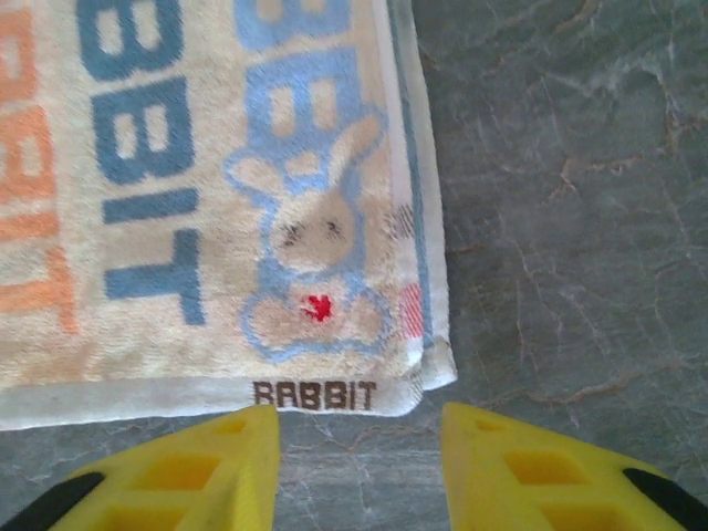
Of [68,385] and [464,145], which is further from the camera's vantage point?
[68,385]

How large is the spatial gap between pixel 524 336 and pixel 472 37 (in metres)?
0.098

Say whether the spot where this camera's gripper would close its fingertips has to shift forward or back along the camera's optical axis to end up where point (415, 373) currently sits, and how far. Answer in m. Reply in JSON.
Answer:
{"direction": "forward", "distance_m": 0.040}

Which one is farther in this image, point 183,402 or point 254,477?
point 183,402

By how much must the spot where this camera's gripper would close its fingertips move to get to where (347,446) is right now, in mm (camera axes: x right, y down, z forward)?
(-4, 31, 61)

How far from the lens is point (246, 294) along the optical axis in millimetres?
147

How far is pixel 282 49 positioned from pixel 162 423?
5.78 inches

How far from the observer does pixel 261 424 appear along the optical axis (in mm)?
80

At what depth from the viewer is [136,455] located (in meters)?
0.069

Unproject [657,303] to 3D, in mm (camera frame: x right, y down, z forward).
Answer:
(91, 13, 131)

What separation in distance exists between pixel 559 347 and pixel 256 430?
0.334ft

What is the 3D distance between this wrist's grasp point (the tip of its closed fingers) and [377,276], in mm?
51

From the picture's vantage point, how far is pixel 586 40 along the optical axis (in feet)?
0.430

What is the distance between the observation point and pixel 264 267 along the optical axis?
14.5 cm

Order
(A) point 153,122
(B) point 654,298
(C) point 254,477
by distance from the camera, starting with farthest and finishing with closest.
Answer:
(A) point 153,122 > (B) point 654,298 > (C) point 254,477

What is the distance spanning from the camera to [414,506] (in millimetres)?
150

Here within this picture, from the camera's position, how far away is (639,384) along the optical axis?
13.3cm

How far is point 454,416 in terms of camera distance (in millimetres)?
83

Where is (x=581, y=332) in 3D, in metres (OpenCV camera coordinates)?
(0.070, 0.022, 0.136)

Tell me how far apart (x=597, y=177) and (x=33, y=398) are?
219 millimetres

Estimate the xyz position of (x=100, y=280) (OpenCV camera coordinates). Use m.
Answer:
(-0.096, 0.007, 0.160)

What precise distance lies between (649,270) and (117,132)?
18.7 centimetres

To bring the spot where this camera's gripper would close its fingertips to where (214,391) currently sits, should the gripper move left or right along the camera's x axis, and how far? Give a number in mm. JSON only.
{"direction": "left", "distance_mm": 52}

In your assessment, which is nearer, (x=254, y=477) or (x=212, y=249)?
(x=254, y=477)

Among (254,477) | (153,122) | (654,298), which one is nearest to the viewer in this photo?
(254,477)

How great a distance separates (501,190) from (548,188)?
0.014 m

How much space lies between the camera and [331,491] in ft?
0.512
